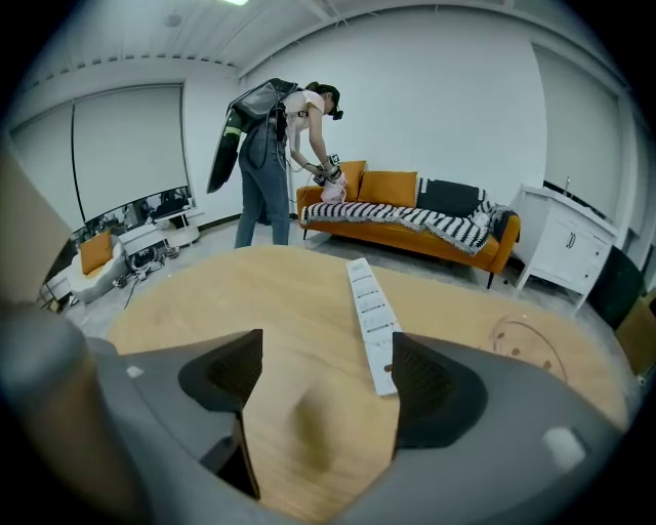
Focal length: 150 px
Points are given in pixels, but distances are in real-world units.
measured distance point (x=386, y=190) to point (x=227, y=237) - 1973 mm.
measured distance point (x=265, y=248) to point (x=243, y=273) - 117 mm.
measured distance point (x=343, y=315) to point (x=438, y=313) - 138 mm.
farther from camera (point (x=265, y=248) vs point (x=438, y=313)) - Point (x=265, y=248).
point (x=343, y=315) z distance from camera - 202 mm.
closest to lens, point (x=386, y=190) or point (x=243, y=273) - Point (x=243, y=273).
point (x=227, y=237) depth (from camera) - 1861 mm.
